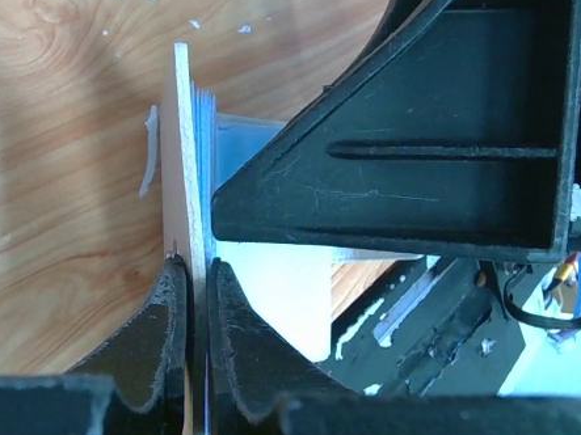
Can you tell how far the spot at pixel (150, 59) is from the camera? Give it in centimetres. Approximately 19.9 cm
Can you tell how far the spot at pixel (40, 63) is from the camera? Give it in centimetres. Approximately 16.8 cm
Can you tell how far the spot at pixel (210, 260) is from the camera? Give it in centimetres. Approximately 13.9 cm
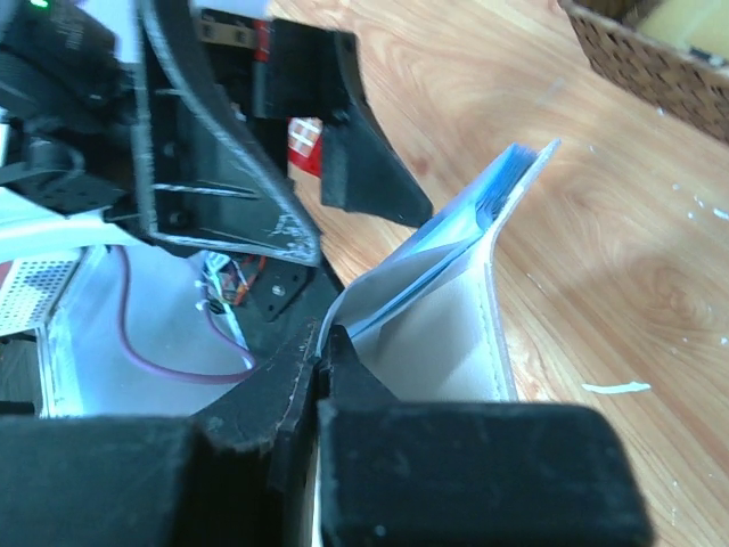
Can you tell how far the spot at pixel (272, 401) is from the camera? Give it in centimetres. Approximately 8.5 cm
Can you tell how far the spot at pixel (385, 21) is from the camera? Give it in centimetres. Approximately 44.6 cm
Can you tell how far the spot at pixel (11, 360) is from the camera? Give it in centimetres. Approximately 342.2 cm
